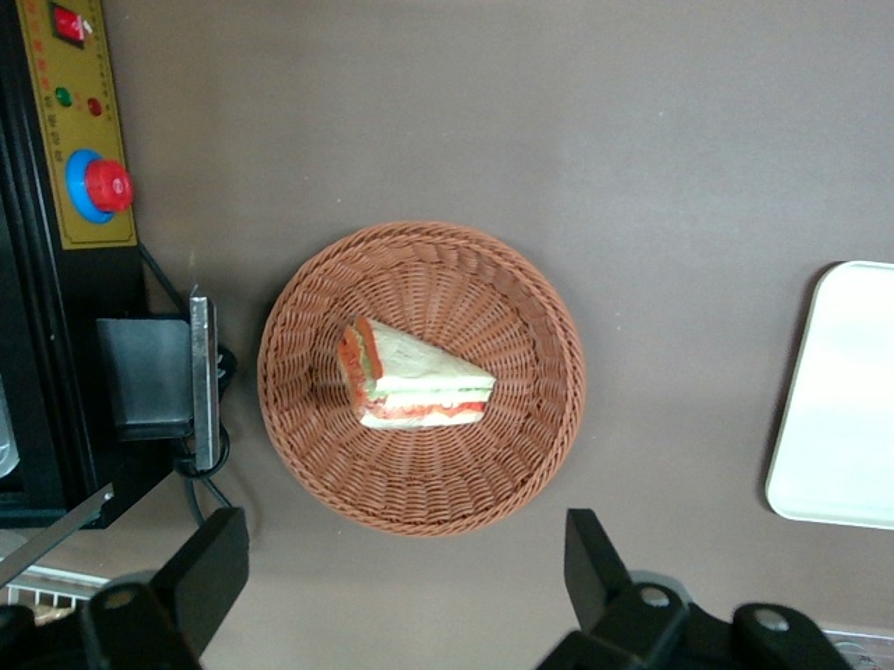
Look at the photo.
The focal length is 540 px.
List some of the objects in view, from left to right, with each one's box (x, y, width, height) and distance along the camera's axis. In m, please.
brown wicker basket: [258, 222, 327, 314]; 0.505 m
sandwich: [338, 317, 158, 112]; 0.408 m
white plastic tray: [767, 261, 127, 268]; 0.547 m

